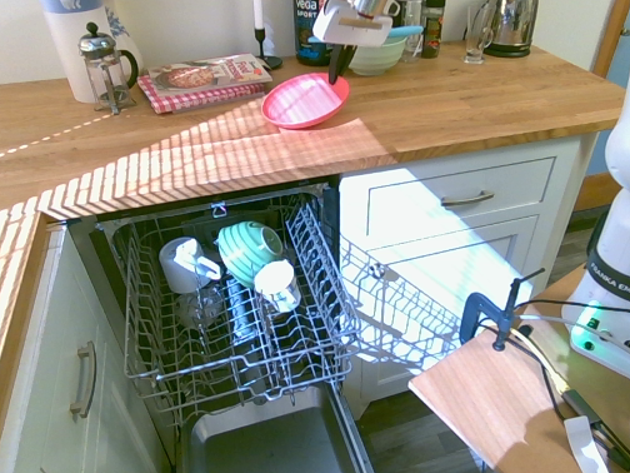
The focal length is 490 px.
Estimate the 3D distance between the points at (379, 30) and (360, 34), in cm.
5.6
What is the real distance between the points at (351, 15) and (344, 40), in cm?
5.1
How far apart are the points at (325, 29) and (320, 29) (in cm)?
1.1
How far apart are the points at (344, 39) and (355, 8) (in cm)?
6.3
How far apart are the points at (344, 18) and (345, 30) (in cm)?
2.7
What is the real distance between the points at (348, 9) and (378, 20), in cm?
10.0
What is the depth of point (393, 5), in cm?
102.1
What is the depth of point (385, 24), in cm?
106.7
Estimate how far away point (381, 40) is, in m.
1.095
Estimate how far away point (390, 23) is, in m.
1.067
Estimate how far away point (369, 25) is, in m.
1.041
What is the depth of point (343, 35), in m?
1.007
